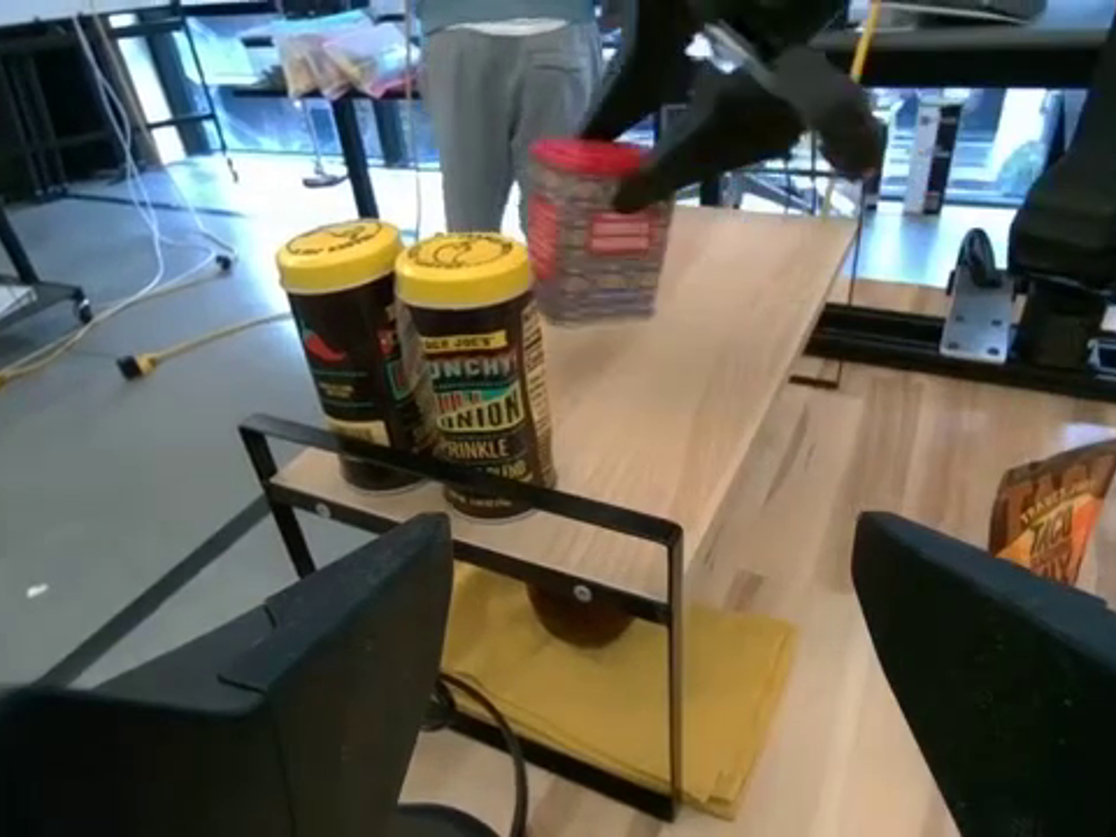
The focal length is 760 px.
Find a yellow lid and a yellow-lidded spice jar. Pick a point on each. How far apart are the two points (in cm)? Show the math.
Yellow lid: pixel (335, 256), depth ~ 27.4 cm
Yellow-lidded spice jar: pixel (463, 270), depth ~ 25.8 cm
Offset in the image plane ~ 5.0 cm
Depth offset = 27.4 - 25.8 = 1.6 cm
Total distance = sqrt(offset in the image plane**2 + depth offset**2) = sqrt(5.0**2 + 1.6**2) = 5.2 cm
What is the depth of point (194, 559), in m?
1.658
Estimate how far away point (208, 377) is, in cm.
233.2
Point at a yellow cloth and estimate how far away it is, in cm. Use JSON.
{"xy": [582, 698], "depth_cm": 40.2}
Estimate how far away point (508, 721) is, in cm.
38.5
